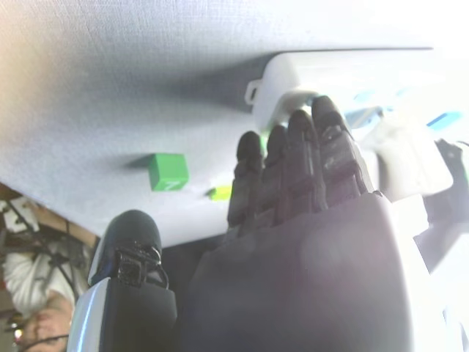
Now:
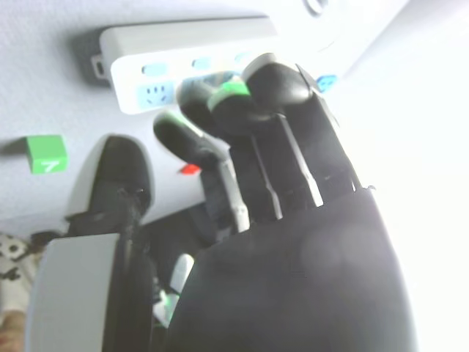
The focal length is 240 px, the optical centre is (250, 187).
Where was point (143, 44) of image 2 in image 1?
[318, 75]
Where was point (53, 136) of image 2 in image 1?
[178, 154]
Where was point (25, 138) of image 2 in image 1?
[153, 155]
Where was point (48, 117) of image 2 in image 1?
[182, 137]
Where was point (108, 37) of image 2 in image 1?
[278, 62]
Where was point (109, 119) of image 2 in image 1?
[230, 143]
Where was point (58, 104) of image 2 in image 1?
[197, 126]
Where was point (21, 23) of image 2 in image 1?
[205, 42]
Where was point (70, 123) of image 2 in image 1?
[197, 144]
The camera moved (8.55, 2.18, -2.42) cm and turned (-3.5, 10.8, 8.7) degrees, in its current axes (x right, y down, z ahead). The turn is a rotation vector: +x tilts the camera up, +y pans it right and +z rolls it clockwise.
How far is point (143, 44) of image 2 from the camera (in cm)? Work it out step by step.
Match in image 1: (318, 75)
Lens distortion: small
Corrected for the turn = (318, 75) rotated by (3.5, -10.8, -8.7) degrees = (254, 54)
Disparity in x = 254 - 143 = 111 px
Pixels from centre = 254 - 250 = 4 px
Depth = (focal length · move right - pixels from centre · move ahead) / disparity = (240 · 8.55 - 4 · (-2.42)) / 111 = (2052 - (-9.68)) / 111 = 2061.68 / 111 = 18.6 cm
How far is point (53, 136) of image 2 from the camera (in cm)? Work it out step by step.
Match in image 1: (178, 154)
Lens distortion: small
Corrected for the turn = (178, 154) rotated by (3.5, -10.8, -8.7) degrees = (118, 152)
Disparity in x = 118 - 53 = 65 px
Pixels from centre = 118 - 250 = -132 px
Depth = (focal length · move right - pixels from centre · move ahead) / disparity = (240 · 8.55 - (-132) · (-2.42)) / 65 = (2052 - 319.44) / 65 = 1732.56 / 65 = 26.7 cm
